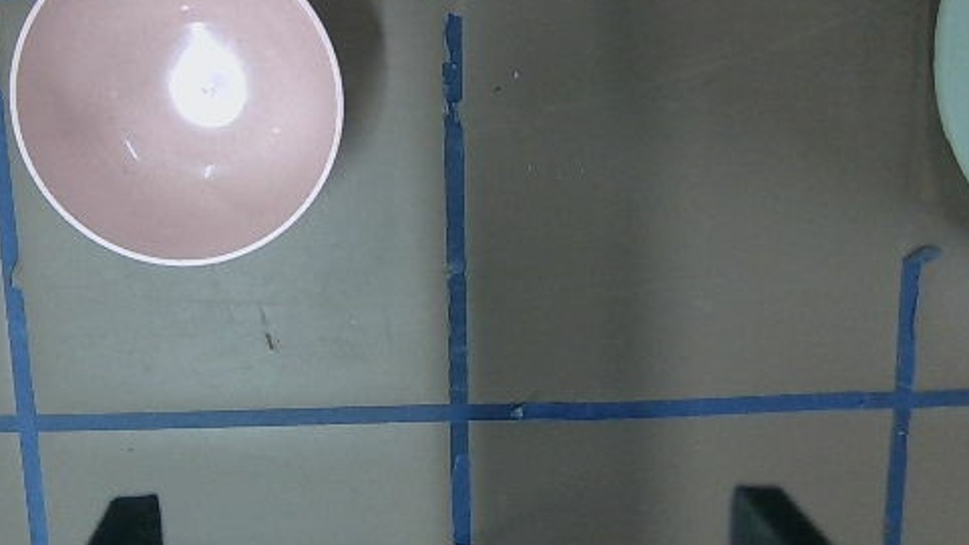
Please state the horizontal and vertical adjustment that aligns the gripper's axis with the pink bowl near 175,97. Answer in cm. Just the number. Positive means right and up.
(-11.1, 6.7)
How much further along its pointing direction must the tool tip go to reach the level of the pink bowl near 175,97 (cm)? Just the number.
32.5
